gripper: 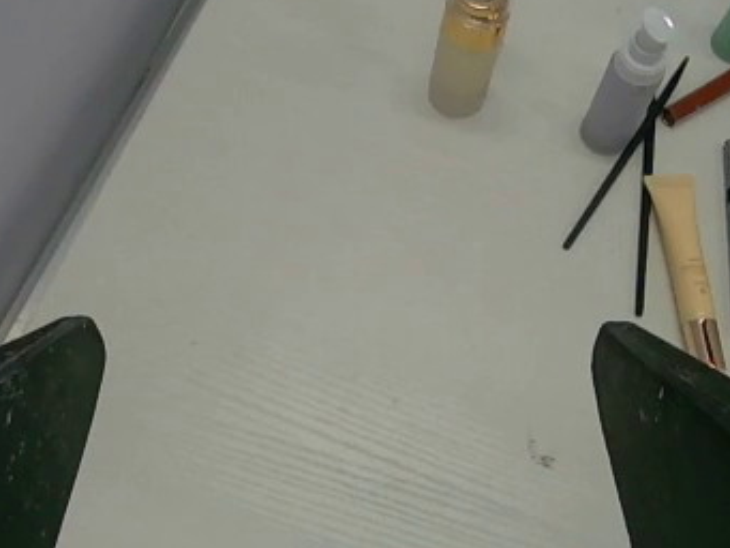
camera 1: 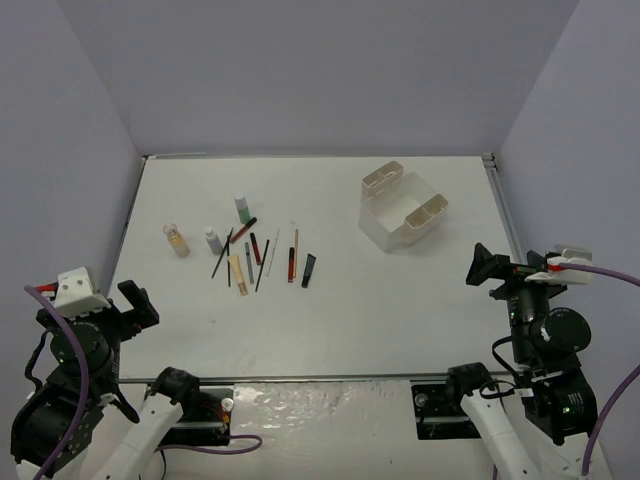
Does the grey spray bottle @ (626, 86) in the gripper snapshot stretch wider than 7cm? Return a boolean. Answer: false
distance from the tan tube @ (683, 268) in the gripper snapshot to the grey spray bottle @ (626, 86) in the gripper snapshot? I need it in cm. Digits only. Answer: 11.0
